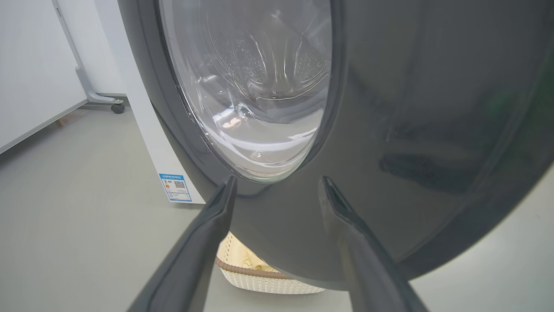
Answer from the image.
| the surface at <154, 226> depth (from camera) | 57.7 centimeters |
| spatial distance the surface at <53, 84> to the surface at <117, 162> | 51.7 centimeters |
| measured depth of the surface at <117, 162> | 79.0 centimeters |
| farther from camera (the surface at <504, 263> vs the surface at <60, 183>) | the surface at <60, 183> |
| camera-nearest of the surface at <53, 84> and the surface at <230, 274> | the surface at <230, 274> |
| the surface at <84, 138> camera depth | 91.5 centimeters |
| straight-line distance the surface at <230, 274> to the surface at <154, 226> | 31.9 centimeters |
| distance the surface at <84, 138> to the surface at <60, 183> | 30.5 centimeters |
